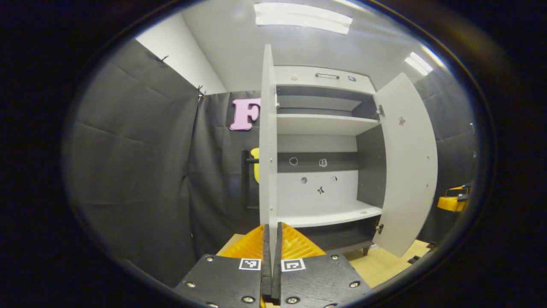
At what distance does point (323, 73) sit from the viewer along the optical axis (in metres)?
0.47

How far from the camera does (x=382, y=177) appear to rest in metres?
0.47

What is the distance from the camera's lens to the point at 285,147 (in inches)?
28.07

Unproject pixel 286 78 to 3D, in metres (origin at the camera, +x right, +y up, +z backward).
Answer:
(0.056, 0.360, -0.483)

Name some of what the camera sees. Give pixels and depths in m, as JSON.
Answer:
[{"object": "shoe cabinet", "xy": [324, 79], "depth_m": 0.482}]

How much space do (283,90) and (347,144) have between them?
49.1 centimetres

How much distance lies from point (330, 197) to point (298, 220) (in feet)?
0.92

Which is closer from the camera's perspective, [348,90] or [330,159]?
[348,90]

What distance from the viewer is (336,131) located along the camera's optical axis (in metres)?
0.65

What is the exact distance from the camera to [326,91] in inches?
20.52

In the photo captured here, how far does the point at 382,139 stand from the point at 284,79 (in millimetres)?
524

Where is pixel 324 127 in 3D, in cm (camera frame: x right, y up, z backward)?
(23.5, 14.9, -58.8)

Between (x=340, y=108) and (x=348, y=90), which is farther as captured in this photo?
(x=340, y=108)

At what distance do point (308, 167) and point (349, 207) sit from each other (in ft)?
1.12

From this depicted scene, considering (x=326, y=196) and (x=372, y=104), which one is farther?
(x=326, y=196)

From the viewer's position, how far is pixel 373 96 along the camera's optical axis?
0.47 m

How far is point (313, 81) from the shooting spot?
483mm

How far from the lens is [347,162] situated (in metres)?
0.70
